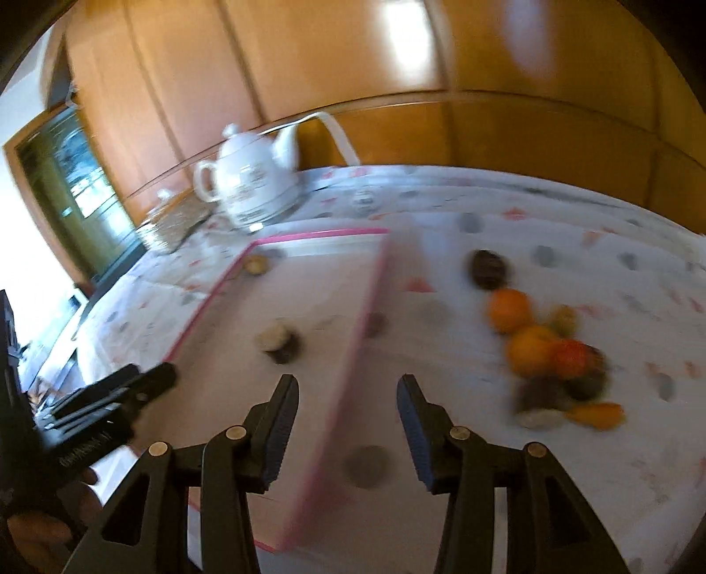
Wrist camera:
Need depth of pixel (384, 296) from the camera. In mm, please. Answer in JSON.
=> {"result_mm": 256}
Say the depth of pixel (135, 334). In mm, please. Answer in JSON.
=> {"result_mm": 341}
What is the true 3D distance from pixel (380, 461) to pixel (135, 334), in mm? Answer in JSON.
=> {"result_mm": 411}
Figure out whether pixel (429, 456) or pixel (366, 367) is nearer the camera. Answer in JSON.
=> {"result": "pixel (429, 456)"}
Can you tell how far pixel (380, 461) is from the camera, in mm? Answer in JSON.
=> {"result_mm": 154}
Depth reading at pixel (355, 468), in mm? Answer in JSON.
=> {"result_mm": 154}
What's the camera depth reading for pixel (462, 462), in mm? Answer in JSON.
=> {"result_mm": 61}
